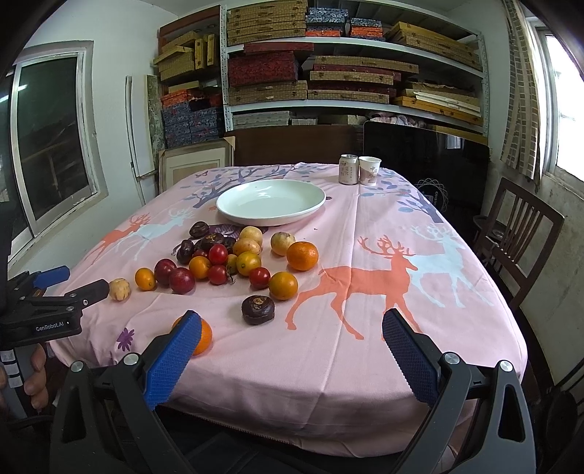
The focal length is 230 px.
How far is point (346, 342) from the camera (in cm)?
22.4
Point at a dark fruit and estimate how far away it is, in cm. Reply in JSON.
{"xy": [165, 267], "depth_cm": 30.5}
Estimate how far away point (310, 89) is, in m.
1.187
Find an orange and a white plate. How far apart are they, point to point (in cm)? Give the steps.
Orange: pixel (303, 254), depth ≈ 32.3 cm
White plate: pixel (268, 203), depth ≈ 55.5 cm
Difference across the image ≈ 14.3 cm
Depth difference = 55.5 - 32.3 = 23.2 cm
Distance = sqrt(difference across the image^2 + depth difference^2) = sqrt(14.3^2 + 23.2^2) = 27.3 cm
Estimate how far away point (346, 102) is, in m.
1.196
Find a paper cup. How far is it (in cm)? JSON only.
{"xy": [369, 165], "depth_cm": 62.4}
